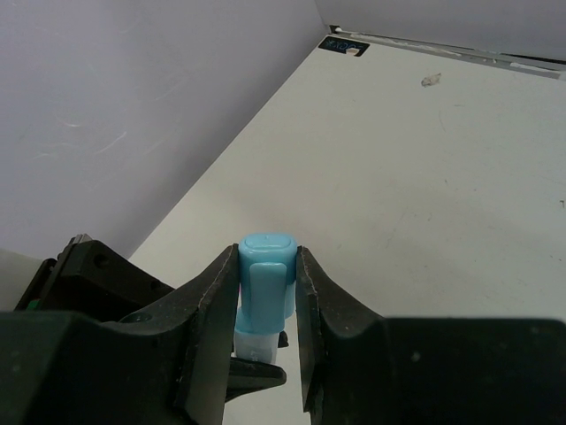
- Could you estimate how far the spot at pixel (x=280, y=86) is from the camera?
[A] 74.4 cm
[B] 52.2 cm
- [A]
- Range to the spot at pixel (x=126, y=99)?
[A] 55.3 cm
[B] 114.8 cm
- [A]
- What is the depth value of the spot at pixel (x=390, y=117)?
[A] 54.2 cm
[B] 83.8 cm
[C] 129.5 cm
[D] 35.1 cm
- [A]
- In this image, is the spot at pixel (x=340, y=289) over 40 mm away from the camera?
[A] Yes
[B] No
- [A]
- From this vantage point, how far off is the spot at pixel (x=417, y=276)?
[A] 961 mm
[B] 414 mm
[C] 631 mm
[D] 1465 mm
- [B]
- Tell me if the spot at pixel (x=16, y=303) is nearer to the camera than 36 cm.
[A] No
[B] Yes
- [B]
